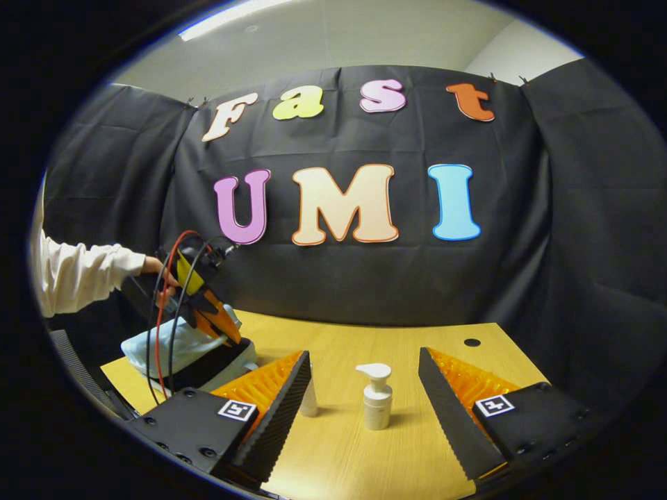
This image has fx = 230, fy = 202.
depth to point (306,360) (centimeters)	13.7
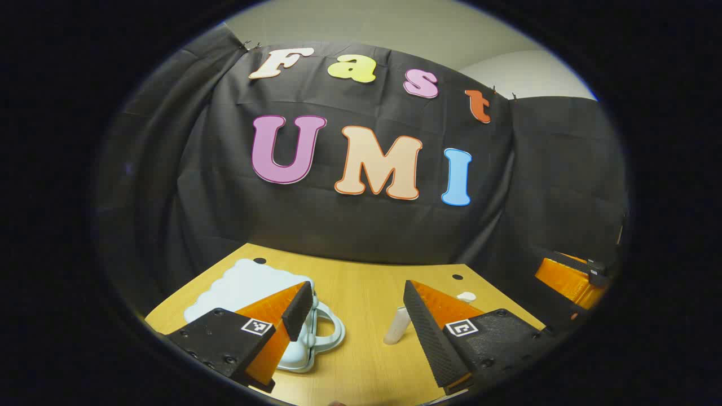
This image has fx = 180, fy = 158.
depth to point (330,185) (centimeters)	66.3
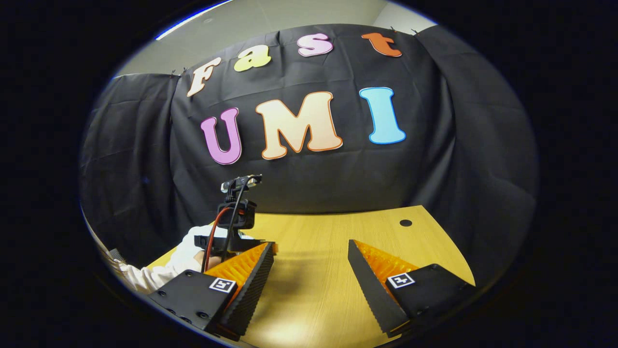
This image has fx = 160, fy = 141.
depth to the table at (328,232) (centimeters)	62.6
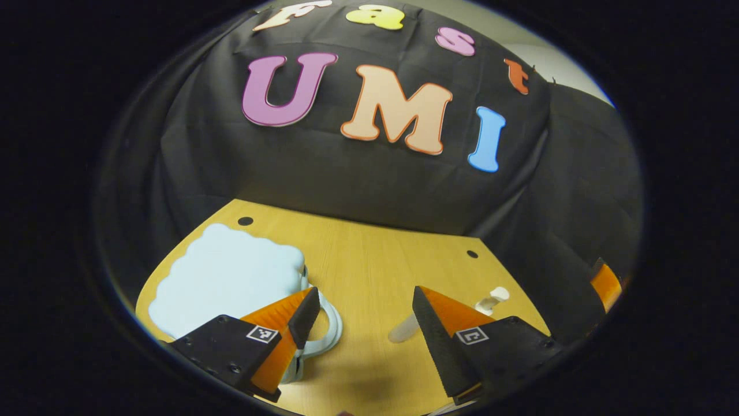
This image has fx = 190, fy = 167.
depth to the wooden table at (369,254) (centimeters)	53.0
